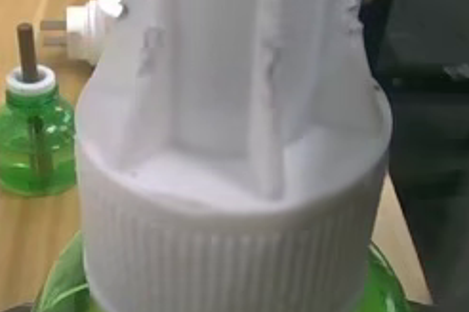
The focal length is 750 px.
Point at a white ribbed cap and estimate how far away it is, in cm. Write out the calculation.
Pixel: (233, 122)
Edges: (88, 85), (374, 85)
Apparent span = 374 - 88 = 286 px
Actual span ~ 2.3 cm
Depth = focal length * actual span / apparent span = 750 * 2.3 / 286 = 6.0 cm
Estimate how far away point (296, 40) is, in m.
0.054
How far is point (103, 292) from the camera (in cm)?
6.7
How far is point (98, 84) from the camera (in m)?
0.061
